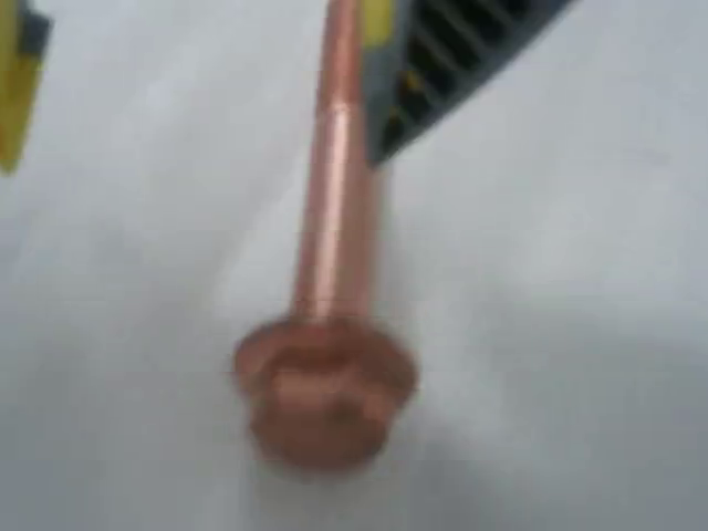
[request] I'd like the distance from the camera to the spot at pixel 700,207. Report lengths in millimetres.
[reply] 154
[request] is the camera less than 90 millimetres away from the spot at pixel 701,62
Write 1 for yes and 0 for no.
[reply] 0
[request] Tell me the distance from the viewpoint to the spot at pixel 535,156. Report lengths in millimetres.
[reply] 147
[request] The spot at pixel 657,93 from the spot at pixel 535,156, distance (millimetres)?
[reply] 36
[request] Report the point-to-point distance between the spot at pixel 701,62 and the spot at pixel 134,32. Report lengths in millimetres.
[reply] 154
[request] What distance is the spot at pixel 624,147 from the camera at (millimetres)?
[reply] 146
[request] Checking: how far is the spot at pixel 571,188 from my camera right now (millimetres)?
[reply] 151
